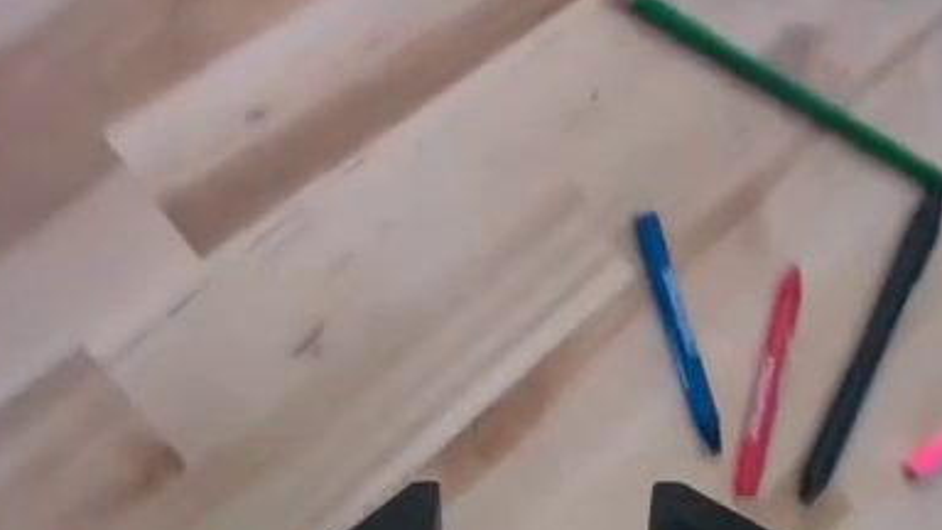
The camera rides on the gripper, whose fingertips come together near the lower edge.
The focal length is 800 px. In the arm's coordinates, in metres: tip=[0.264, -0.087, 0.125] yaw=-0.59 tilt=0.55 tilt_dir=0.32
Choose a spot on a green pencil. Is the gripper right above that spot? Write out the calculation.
Green pencil: at (685, 30)
Where the gripper would land: (355, 482)
Offset right in the picture ~ 0.118 m
Offset up in the picture ~ 0.163 m
Picture right, in the arm's axes = (cos(yaw), sin(yaw)) = (cos(-0.59), sin(-0.59)) = (0.831, -0.556)
Picture up, in the arm's axes = (-sin(yaw), cos(yaw)) = (0.556, 0.831)
Move = offset right * picture right + offset up * picture up = 0.118 * (0.831, -0.556) + 0.163 * (0.556, 0.831) = (0.189, 0.070) m
Goal = tip + move = (0.264, -0.087) + (0.189, 0.070) = (0.453, -0.017) m
Length of the move = sqrt(0.189**2 + 0.070**2) = 0.202 m
Lined up (within 0.02 m)? 0.202 >= 0.02, so no
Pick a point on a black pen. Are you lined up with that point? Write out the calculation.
Black pen: at (908, 263)
Where the gripper would land: (355, 482)
Offset right in the picture ~ 0.221 m
Offset up in the picture ~ 0.084 m
Picture right, in the arm's axes = (cos(yaw), sin(yaw)) = (cos(-0.59), sin(-0.59)) = (0.831, -0.556)
Picture up, in the arm's axes = (-sin(yaw), cos(yaw)) = (0.556, 0.831)
Move = offset right * picture right + offset up * picture up = 0.221 * (0.831, -0.556) + 0.084 * (0.556, 0.831) = (0.230, -0.053) m
Goal = tip + move = (0.264, -0.087) + (0.230, -0.053) = (0.494, -0.140) m
Length of the move = sqrt(0.230**2 + (-0.053)**2) = 0.236 m
Lined up (within 0.02 m)? 0.236 >= 0.02, so no
